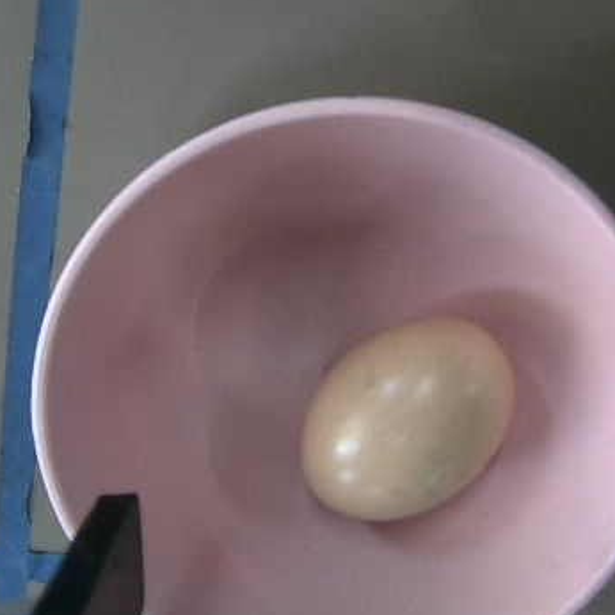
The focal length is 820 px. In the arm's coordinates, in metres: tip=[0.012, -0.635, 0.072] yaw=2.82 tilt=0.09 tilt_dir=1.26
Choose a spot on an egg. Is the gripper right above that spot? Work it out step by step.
Egg: at (411, 413)
Where the gripper would land: (375, 429)
Error right in the image ≈ 0.009 m
Error up in the image ≈ 0.003 m
Image right, in the arm's axes = (cos(yaw), sin(yaw)) = (cos(2.82), sin(2.82)) = (-0.949, 0.316)
Image up, in the arm's axes = (-sin(yaw), cos(yaw)) = (-0.316, -0.949)
Move = error right * image right + error up * image up = 0.009 * (-0.949, 0.316) + 0.003 * (-0.316, -0.949) = (-0.009, 0.000) m
Target = tip + move = (0.012, -0.635) + (-0.009, 0.000) = (0.003, -0.635) m
Distance to move = sqrt((-0.009)^2 + 0.000^2) = 0.009 m
Lined up (within 0.02 m)? 0.009 < 0.02, so yes
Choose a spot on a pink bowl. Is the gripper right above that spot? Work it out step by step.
Pink bowl: at (308, 226)
Where the gripper would land: (375, 429)
Error right in the image ≈ -0.016 m
Error up in the image ≈ 0.044 m
Image right, in the arm's axes = (cos(yaw), sin(yaw)) = (cos(2.82), sin(2.82)) = (-0.949, 0.316)
Image up, in the arm's axes = (-sin(yaw), cos(yaw)) = (-0.316, -0.949)
Move = error right * image right + error up * image up = -0.016 * (-0.949, 0.316) + 0.044 * (-0.316, -0.949) = (0.001, -0.047) m
Target = tip + move = (0.012, -0.635) + (0.001, -0.047) = (0.013, -0.682) m
Distance to move = sqrt(0.001^2 + (-0.047)^2) = 0.047 m
Lined up (within 0.02 m)? 0.047 >= 0.02, so no
